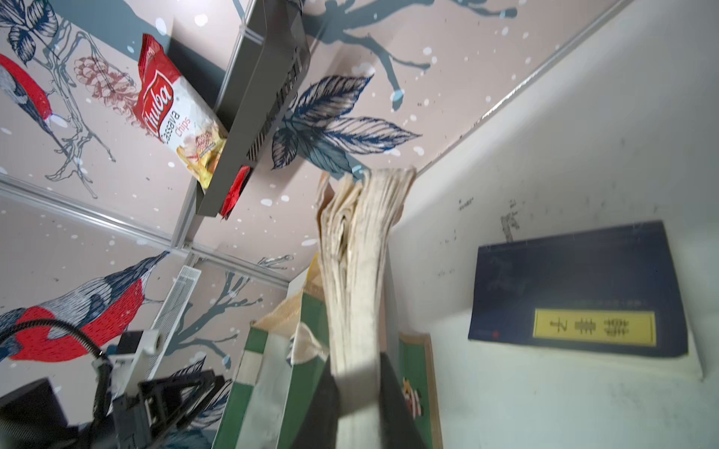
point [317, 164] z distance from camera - 647 mm.
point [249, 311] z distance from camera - 935 mm.
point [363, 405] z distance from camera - 74 mm.
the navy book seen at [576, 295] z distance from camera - 263 mm.
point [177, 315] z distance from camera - 708 mm.
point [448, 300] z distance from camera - 401 mm.
